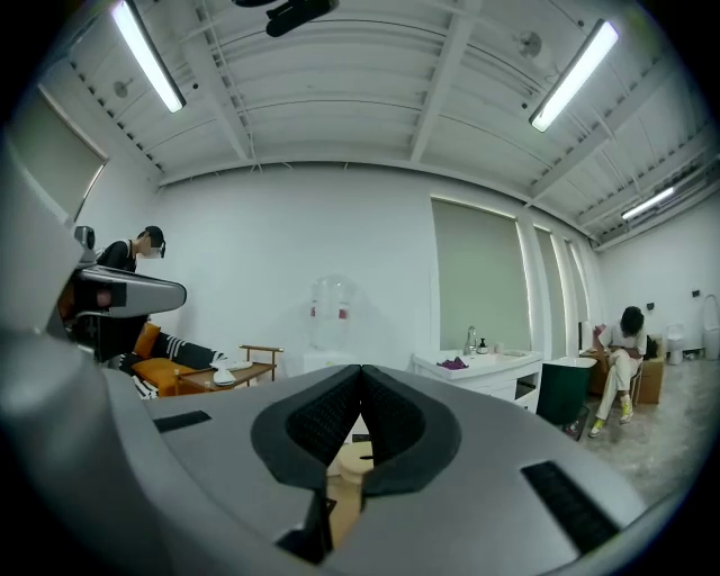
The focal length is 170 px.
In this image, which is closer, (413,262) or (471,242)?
(413,262)

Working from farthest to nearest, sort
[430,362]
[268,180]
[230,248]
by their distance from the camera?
1. [268,180]
2. [230,248]
3. [430,362]

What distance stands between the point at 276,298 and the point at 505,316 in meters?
2.303

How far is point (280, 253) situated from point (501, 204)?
2712mm

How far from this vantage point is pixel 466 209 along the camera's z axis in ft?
5.809

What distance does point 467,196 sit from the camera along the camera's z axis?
5.614 feet

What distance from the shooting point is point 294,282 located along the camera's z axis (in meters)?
1.383

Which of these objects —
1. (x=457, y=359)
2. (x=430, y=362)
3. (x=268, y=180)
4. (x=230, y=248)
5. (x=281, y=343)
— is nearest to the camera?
(x=457, y=359)

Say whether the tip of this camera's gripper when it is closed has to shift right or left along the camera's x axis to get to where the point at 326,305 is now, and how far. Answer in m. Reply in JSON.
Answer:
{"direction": "left", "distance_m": 0.204}

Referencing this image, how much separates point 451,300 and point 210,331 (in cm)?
227.0

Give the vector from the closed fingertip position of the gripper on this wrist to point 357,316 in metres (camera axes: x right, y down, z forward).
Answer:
(-0.028, 0.219, 1.231)

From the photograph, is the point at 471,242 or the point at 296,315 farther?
the point at 471,242

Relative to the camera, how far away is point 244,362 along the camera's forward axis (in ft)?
3.376

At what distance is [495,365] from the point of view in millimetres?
825

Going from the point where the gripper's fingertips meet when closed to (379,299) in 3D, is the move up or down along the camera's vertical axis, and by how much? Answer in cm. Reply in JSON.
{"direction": "down", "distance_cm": 8.8}

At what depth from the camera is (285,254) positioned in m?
1.437

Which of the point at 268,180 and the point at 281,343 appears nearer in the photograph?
the point at 281,343

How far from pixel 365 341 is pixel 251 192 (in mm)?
1977

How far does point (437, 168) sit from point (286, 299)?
2.002 m

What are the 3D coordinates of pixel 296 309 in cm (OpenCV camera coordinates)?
(-53.5, 22.4, 133.2)

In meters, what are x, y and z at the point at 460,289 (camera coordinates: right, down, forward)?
(0.959, 0.068, 1.509)

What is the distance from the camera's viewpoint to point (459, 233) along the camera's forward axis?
1664 mm

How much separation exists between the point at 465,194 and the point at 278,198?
2129 millimetres

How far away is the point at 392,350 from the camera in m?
1.286

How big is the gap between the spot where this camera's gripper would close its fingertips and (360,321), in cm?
124.9

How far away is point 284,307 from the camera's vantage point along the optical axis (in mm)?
1332

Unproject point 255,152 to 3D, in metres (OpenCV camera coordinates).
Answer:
(-1.240, -1.530, 1.509)
